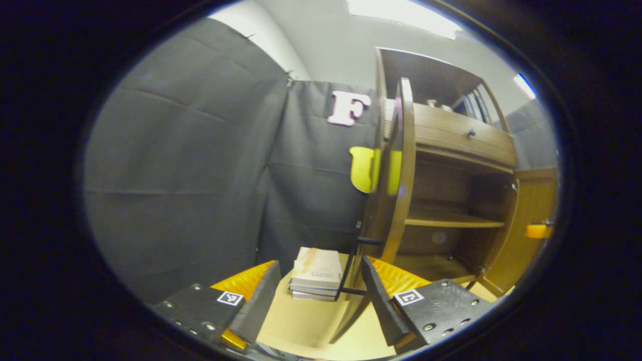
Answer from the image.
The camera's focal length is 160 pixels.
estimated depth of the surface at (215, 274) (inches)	21.2
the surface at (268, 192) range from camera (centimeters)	93.8
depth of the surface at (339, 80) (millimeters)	2135
